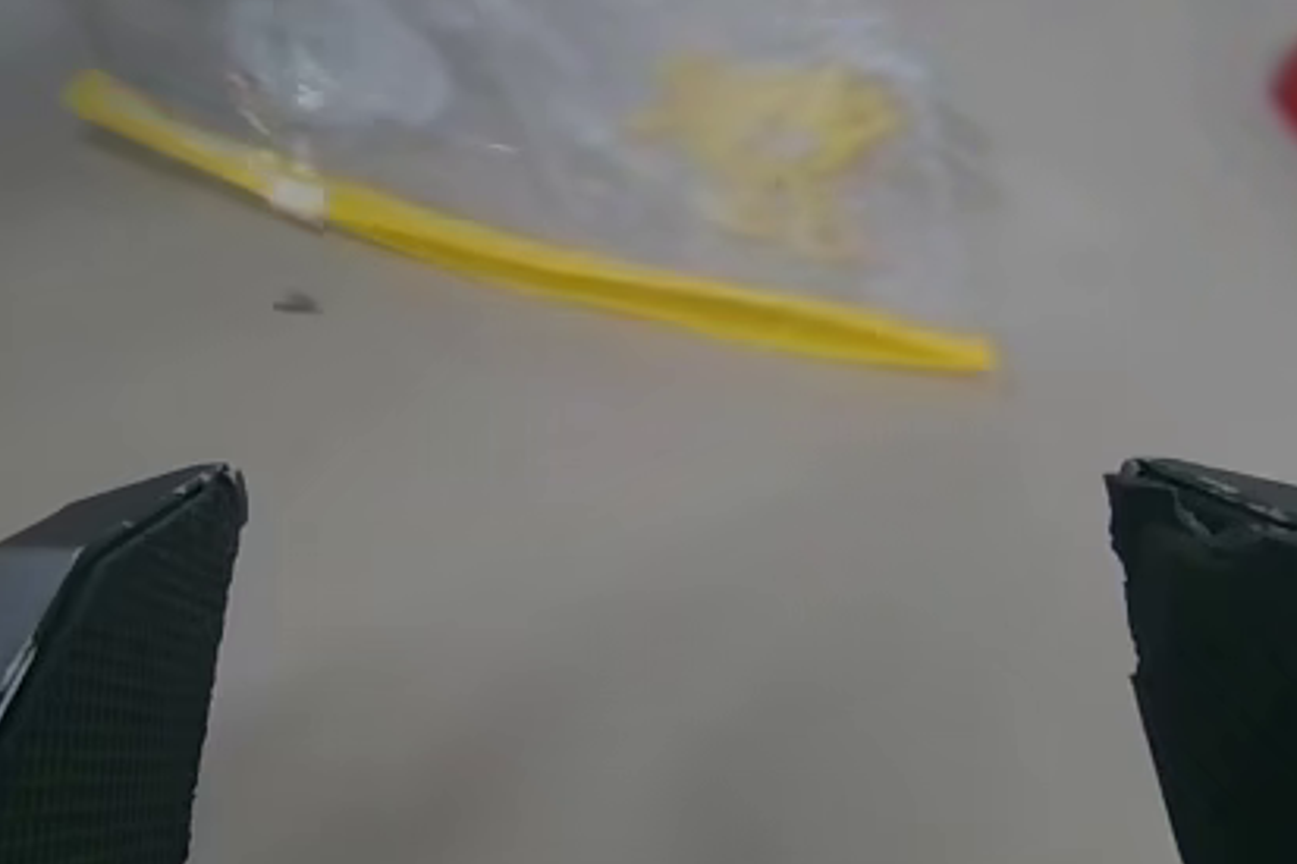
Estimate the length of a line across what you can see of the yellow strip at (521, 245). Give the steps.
Actual span ≈ 21.7 cm
Edge pixels: (73, 111), (949, 373)
Apparent span = √((949 - 73)² + (373 - 111)²) = 914 px
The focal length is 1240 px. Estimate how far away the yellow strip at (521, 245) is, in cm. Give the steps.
Depth = focal length × actual span / apparent span = 1240 × 21.7 / 914 = 29.4 cm
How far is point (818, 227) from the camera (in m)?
0.332
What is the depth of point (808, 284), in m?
0.314
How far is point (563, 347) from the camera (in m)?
0.276
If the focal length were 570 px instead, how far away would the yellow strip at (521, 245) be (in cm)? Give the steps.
Depth = focal length × actual span / apparent span = 570 × 21.7 / 914 = 13.5 cm
